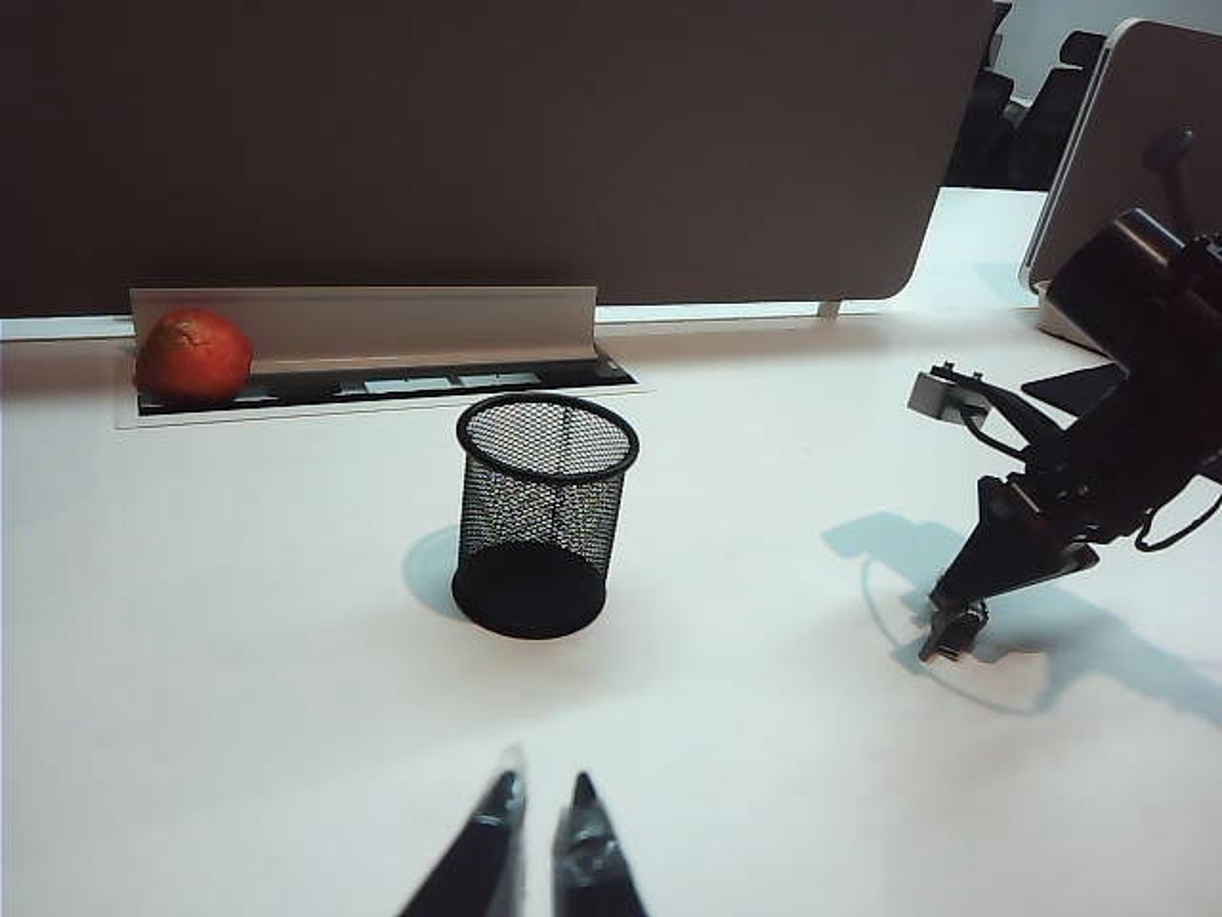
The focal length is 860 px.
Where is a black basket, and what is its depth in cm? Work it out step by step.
Location: (548, 457)
Opposite edges: (542, 637), (549, 394)
Apparent size = sqrt((549 - 542)^2 + (637 - 394)^2) = 243 px
True size: about 12.8 cm
Distance = focal length * true size / apparent size = 860 * 12.8 / 243 = 45.3 cm
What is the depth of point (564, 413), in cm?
46.7
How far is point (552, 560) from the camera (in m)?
0.43
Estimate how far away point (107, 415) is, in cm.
58.0
